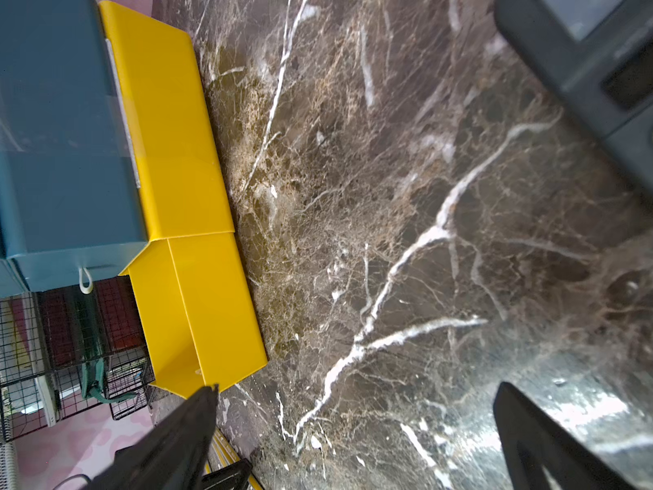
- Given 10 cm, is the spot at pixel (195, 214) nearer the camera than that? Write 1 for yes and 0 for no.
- 0
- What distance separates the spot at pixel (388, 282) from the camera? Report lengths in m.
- 0.17 m
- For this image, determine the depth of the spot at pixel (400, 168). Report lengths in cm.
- 15 cm
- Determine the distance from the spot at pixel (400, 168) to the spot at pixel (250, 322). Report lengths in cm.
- 21 cm
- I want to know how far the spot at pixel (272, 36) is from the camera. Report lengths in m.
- 0.22 m
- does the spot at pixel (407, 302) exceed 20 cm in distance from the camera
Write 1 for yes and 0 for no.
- 0
